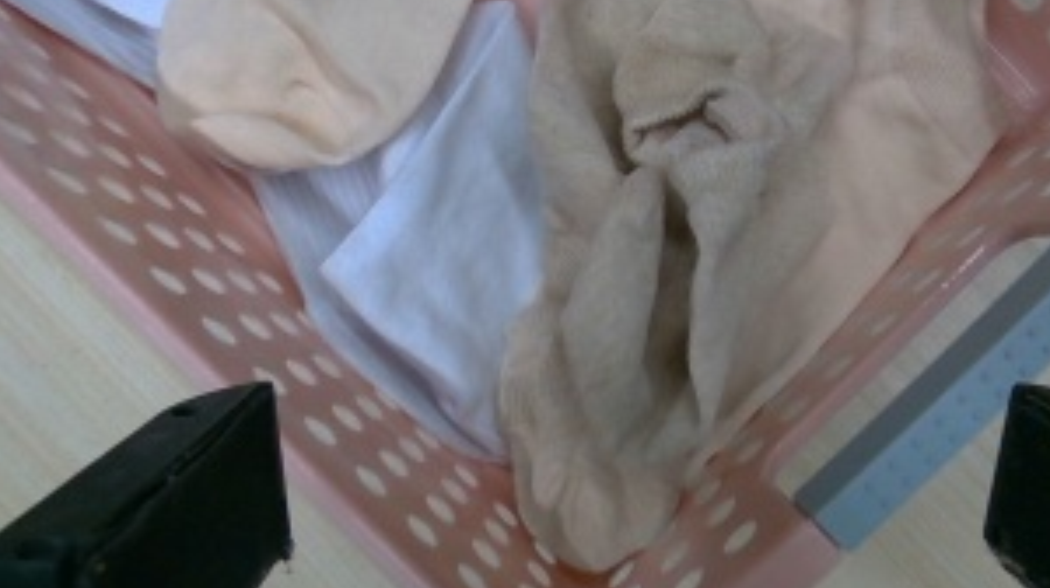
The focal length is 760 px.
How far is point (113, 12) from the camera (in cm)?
21.4
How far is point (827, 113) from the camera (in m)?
0.215
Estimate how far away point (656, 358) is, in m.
0.186
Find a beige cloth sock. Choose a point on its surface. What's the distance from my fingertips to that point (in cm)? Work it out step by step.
Where the fingertips would meet: pixel (629, 408), depth ≈ 11.2 cm
Beige cloth sock: pixel (309, 26), depth ≈ 19.7 cm
Forward = object depth − fingertip depth = 19.7 − 11.2 = 8.5 cm
Right of the fingertips ≈ -7.6 cm
Down from the fingertips ≈ -9.4 cm
Total distance = √(forward² + right² + down²) = √(8.5² + (-7.6)² + (-9.4)²) = 14.8 cm
